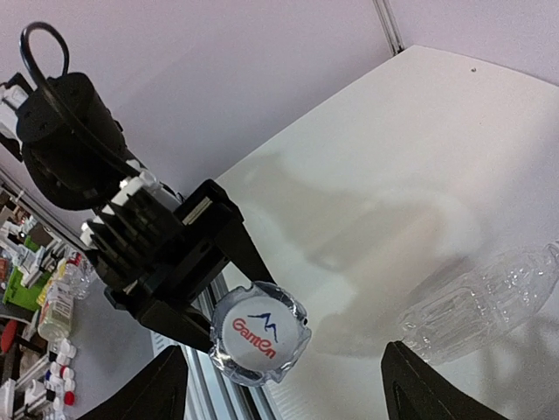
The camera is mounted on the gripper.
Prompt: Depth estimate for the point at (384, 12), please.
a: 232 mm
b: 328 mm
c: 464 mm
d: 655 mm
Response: d

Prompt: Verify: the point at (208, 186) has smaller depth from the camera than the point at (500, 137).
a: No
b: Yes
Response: b

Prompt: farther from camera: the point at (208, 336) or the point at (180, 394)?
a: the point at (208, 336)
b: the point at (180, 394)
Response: a

